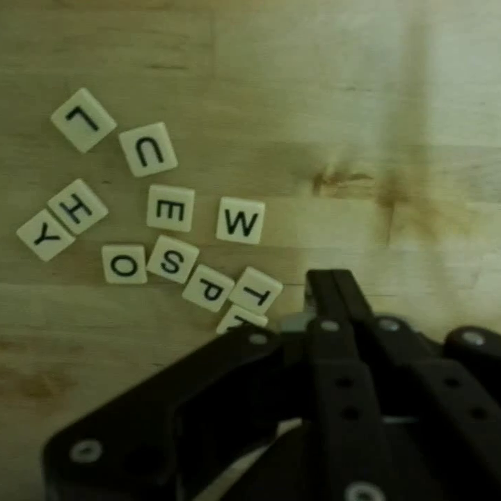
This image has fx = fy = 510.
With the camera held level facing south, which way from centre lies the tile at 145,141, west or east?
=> east
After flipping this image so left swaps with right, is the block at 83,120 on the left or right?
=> right
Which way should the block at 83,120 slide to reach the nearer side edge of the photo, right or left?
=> left
